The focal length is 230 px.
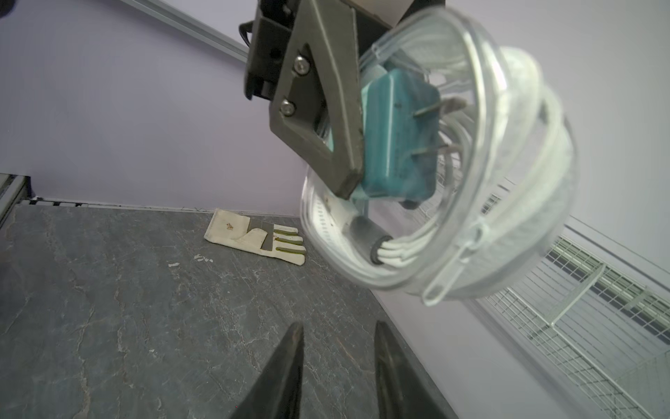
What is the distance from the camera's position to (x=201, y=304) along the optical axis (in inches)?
17.11

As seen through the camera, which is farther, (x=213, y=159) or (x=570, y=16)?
(x=213, y=159)

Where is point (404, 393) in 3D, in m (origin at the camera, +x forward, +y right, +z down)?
(0.063, 0.018, 0.048)

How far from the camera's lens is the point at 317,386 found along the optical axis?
416mm

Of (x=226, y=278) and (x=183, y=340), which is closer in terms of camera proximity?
(x=183, y=340)

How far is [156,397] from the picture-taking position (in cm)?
31.1

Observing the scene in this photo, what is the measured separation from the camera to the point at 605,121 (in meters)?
0.380

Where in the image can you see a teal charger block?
(397, 133)

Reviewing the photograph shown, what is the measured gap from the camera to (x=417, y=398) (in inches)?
2.44

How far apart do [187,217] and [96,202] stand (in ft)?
0.587

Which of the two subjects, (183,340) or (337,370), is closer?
(183,340)

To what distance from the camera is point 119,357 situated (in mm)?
326

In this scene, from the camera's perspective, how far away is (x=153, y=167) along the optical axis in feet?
1.814

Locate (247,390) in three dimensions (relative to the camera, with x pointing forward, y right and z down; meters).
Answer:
(0.364, -0.138, 0.271)

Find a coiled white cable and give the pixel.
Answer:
(405,249)

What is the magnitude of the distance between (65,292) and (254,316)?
11.20 inches

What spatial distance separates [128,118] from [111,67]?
89mm

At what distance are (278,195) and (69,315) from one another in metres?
0.521

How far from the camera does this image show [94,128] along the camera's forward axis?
0.474 m
